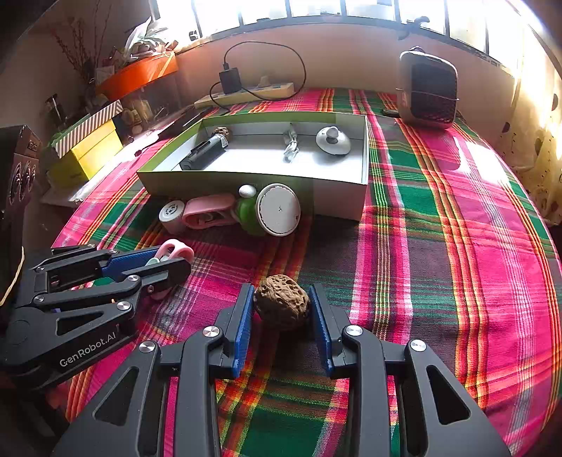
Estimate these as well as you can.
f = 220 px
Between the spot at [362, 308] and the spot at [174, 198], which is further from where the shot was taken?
the spot at [174, 198]

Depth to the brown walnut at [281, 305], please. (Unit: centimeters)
10.1 cm

